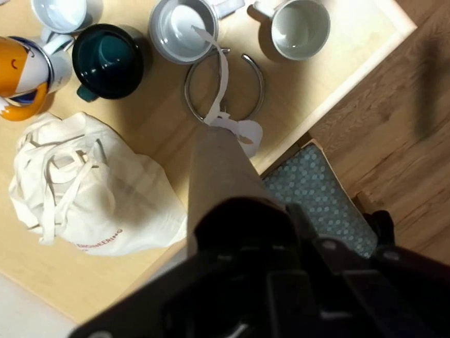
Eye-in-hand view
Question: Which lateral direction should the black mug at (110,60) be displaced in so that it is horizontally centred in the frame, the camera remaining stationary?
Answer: Right

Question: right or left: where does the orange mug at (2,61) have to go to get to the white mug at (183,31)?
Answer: Right

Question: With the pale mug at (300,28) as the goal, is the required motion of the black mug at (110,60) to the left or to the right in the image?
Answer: Right

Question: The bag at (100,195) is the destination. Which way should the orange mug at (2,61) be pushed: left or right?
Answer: Right

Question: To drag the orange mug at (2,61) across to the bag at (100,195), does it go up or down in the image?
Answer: Down

